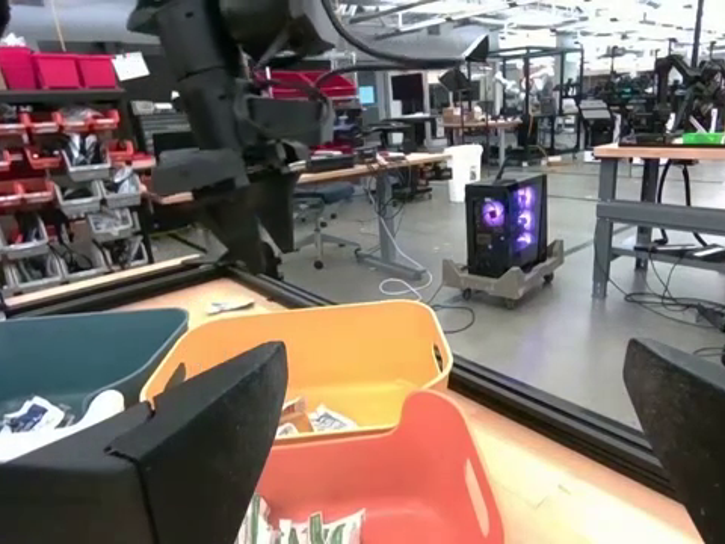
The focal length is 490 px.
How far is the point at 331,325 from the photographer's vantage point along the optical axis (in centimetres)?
43.8

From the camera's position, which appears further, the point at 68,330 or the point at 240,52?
the point at 68,330

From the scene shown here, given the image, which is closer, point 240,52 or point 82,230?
point 240,52

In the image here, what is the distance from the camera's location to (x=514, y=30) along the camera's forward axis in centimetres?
419.2

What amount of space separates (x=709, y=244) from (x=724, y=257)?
0.731 feet

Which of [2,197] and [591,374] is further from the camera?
[2,197]

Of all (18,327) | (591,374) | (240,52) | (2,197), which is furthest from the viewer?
(2,197)

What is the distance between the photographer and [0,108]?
1.938 metres

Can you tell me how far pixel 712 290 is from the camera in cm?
212.1

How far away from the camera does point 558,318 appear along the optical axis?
2.073 meters

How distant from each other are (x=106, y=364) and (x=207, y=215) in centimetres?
21.0

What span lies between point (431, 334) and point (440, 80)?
3879mm

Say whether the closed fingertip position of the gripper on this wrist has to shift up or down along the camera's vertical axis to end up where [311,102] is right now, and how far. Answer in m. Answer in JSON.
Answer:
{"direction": "up", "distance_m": 0.151}

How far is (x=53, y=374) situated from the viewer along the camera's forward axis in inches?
19.30

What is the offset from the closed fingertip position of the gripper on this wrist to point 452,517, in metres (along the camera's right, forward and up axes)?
(0.034, 0.181, -0.129)

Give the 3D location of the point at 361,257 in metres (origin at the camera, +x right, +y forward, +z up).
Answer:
(0.004, 3.107, 0.090)

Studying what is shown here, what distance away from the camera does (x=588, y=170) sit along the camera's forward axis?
174.11 inches

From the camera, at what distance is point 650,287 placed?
2.257 m

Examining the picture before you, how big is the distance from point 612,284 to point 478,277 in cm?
68.5

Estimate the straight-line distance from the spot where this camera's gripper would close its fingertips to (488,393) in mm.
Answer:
318

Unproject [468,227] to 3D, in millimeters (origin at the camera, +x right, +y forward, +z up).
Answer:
(518, 2324, 215)

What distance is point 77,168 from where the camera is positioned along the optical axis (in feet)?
6.800

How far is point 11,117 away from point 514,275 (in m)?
2.122

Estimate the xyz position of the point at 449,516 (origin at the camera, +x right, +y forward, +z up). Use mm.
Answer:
(53, 292, -149)

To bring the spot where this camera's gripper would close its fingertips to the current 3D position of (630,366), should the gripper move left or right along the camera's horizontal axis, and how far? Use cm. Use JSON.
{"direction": "right", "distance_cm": 3.8}

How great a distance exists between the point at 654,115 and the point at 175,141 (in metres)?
1.960

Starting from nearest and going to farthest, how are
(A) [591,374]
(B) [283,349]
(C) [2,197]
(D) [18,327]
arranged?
1. (B) [283,349]
2. (D) [18,327]
3. (A) [591,374]
4. (C) [2,197]
